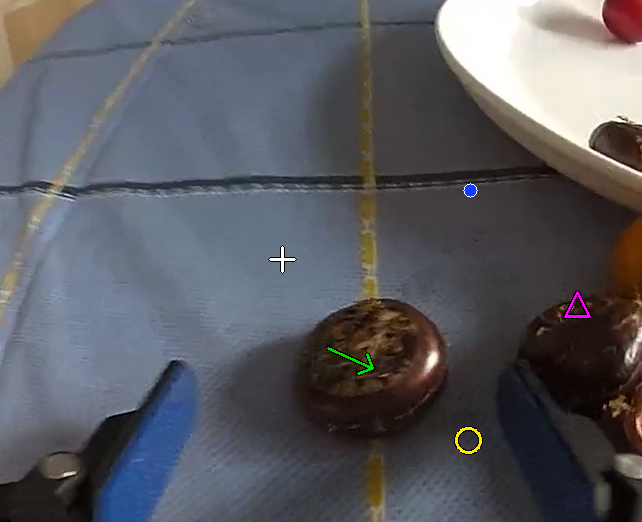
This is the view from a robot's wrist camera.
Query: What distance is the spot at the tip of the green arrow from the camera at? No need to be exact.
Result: 0.12 m.
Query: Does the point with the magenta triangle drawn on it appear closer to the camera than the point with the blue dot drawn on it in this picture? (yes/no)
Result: Yes.
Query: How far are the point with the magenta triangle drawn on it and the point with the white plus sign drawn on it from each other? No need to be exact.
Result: 0.10 m.
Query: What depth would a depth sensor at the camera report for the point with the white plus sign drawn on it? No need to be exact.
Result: 0.18 m.
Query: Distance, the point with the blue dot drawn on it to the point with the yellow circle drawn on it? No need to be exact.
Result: 0.10 m.
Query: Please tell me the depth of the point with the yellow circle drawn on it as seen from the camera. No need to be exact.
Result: 0.12 m.
